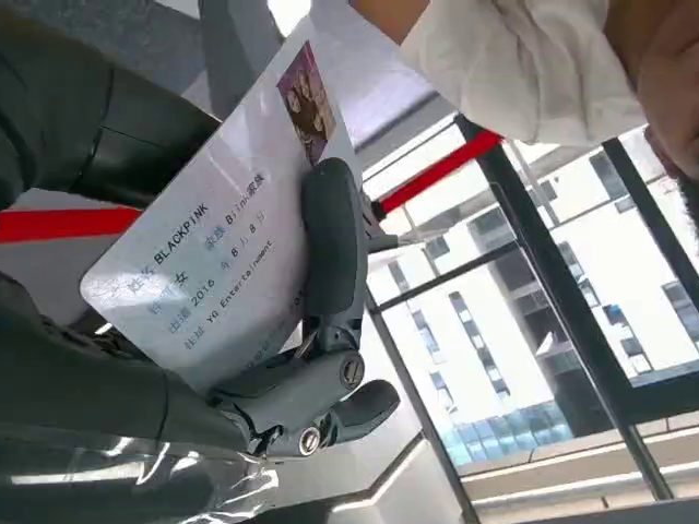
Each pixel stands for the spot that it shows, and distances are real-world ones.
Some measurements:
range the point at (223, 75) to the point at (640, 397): 2.80 m
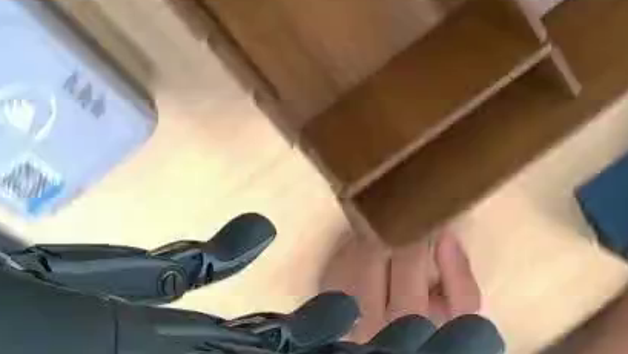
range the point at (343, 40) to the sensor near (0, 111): 0.15 m
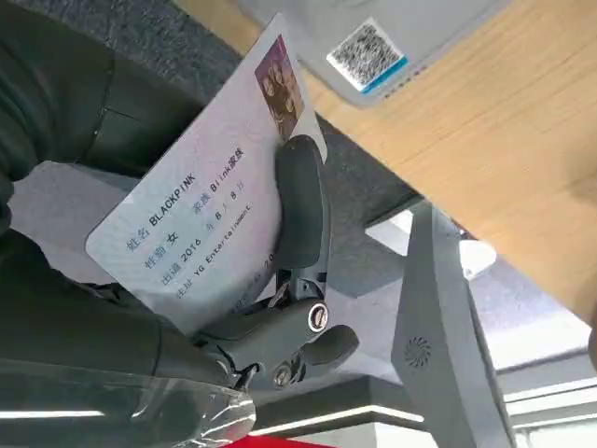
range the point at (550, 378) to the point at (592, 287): 3.04 m
